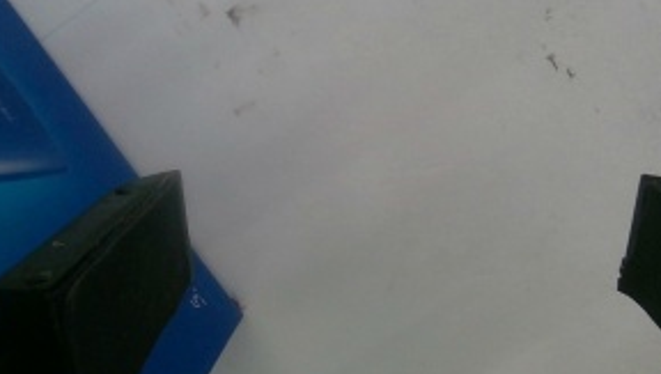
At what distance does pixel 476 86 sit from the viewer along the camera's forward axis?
0.726 feet

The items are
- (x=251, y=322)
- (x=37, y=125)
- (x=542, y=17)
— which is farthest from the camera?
(x=251, y=322)

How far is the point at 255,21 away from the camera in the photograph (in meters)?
0.222

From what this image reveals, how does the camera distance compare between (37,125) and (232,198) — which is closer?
(37,125)

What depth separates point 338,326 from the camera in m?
0.243

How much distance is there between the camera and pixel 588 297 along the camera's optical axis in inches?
9.24

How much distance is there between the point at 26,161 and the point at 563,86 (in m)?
0.216

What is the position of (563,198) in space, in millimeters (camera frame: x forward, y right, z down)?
(228, 109, 5)

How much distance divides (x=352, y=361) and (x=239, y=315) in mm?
59

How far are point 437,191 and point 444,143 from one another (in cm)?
2.3

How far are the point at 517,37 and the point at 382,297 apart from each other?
0.135 metres

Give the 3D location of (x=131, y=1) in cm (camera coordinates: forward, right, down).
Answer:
(22.3, -8.9, -8.4)

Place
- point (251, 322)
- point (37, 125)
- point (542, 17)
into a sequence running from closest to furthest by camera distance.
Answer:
point (37, 125)
point (542, 17)
point (251, 322)

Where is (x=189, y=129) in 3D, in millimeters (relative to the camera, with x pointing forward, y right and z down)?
(231, -64, -27)

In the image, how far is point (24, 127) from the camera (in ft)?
0.586

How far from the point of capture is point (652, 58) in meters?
0.215

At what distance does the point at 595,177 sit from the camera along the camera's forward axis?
0.225 meters

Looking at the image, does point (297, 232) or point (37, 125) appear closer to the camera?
point (37, 125)

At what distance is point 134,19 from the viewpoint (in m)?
0.225

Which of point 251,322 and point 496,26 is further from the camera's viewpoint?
point 251,322

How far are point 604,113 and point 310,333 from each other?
0.565 feet

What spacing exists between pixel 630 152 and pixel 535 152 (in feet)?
0.144

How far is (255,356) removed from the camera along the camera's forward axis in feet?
0.814
